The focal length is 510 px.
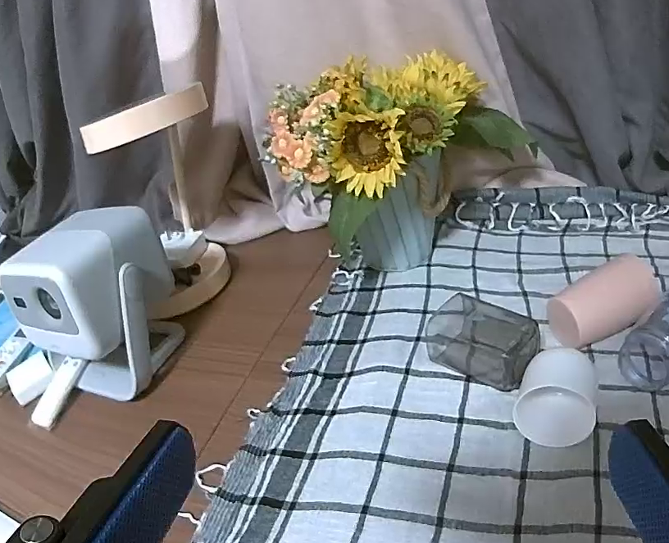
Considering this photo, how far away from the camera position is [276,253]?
2.628 ft

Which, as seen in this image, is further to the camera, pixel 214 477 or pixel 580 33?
pixel 580 33

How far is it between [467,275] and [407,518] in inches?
13.85

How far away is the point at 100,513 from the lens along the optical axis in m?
0.077

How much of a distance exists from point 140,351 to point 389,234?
0.336 meters

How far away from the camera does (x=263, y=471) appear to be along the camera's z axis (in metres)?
0.417

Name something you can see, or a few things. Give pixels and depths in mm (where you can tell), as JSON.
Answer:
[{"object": "checked cloth", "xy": [456, 511], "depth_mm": 344}, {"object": "grey glass tumbler", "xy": [480, 340]}, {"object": "pink cup", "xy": [604, 298], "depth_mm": 443}, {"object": "sunflower vase", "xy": [392, 167], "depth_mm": 506}, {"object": "white cup", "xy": [556, 395], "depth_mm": 357}, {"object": "small projector", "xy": [79, 289], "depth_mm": 459}]

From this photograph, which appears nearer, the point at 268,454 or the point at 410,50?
the point at 268,454

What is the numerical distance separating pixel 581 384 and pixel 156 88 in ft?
2.597

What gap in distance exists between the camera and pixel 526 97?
2.258 feet

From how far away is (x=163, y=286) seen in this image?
1.898 ft

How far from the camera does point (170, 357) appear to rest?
1.982 ft

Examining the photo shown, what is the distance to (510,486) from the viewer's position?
35.1 cm

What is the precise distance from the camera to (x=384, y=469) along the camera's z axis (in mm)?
394

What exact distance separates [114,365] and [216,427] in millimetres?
172

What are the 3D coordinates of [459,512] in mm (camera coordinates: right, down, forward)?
(90, 183, 342)

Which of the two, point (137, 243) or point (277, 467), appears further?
point (137, 243)

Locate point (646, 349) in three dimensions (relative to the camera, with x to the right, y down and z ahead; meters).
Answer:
(0.269, 0.068, 0.374)
